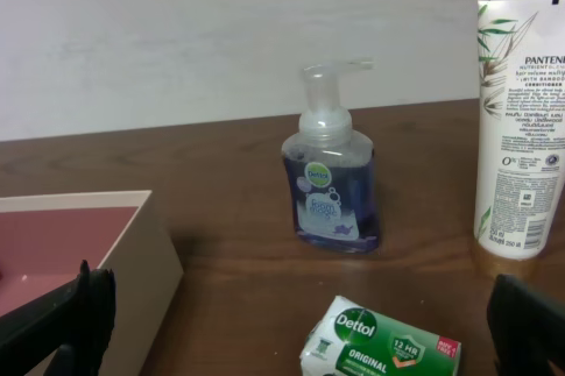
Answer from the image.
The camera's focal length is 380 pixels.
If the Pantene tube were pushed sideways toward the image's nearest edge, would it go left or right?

right

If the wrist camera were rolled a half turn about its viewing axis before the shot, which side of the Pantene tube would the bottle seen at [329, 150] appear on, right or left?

right

